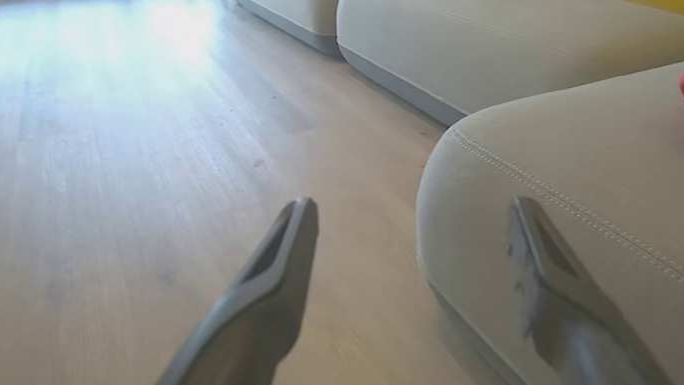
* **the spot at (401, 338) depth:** 0.76 metres
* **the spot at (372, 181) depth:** 1.15 metres
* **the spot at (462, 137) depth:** 0.59 metres
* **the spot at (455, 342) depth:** 0.75 metres
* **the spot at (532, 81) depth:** 0.97 metres
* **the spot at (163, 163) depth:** 1.24 metres
